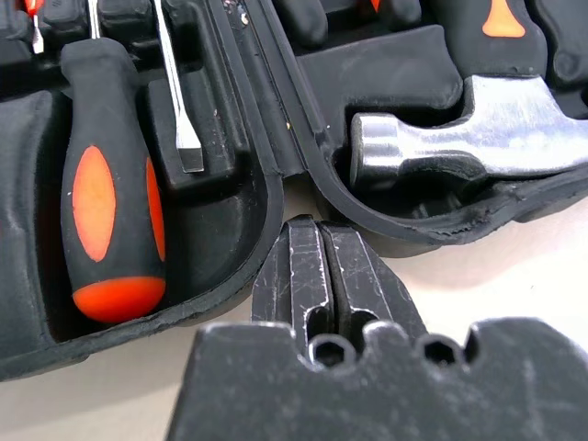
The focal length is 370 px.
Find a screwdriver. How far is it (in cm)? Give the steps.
Location: (111, 204)
Endpoints: (65, 164), (149, 158)
Apparent span = sqrt((149 - 65)**2 + (164 - 158)**2) = 84 px
Physical span ~ 2.2 cm
Distance = focal length * physical span / apparent span = 370 * 2.2 / 84 = 9.7 cm
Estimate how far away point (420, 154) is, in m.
0.11
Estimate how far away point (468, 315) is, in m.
0.12
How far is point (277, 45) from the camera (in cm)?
12.3
